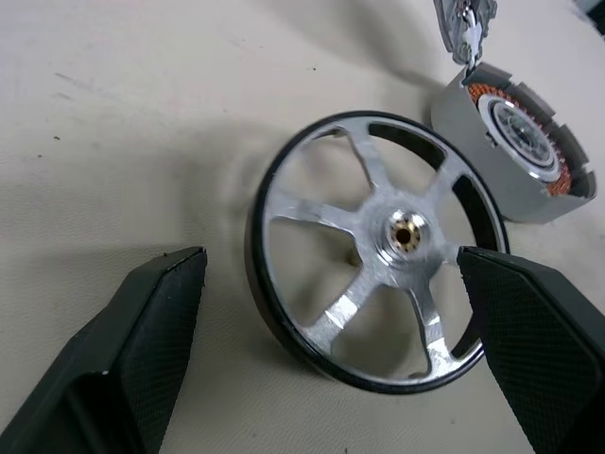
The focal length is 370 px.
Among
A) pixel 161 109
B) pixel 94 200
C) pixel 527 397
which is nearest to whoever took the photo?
pixel 527 397

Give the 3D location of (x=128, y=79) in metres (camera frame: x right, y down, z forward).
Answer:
(-0.057, -0.048, 0.121)

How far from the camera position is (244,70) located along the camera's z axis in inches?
5.81

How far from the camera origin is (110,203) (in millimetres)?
98

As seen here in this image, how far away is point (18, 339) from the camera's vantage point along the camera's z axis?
0.075 metres

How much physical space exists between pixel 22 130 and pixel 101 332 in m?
0.070

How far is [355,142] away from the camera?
0.364ft

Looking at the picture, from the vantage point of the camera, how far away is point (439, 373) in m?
0.094

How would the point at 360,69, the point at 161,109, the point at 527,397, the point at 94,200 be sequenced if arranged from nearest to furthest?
the point at 527,397, the point at 94,200, the point at 161,109, the point at 360,69

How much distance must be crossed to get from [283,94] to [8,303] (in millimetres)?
115

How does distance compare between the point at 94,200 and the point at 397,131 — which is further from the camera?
the point at 397,131

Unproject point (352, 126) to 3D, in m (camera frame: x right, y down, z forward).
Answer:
(0.015, -0.030, 0.112)

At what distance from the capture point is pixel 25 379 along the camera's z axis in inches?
2.84

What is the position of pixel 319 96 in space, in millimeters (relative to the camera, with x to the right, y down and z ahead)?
(7, -57, 162)

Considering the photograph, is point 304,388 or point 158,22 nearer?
point 304,388

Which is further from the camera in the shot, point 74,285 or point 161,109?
point 161,109

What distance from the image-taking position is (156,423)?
0.224ft

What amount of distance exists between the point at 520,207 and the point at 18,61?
19.8 cm

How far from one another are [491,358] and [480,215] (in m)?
0.050

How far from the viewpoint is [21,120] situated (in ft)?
0.324

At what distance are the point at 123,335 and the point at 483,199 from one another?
10.7 cm

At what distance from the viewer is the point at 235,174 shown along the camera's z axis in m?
0.120
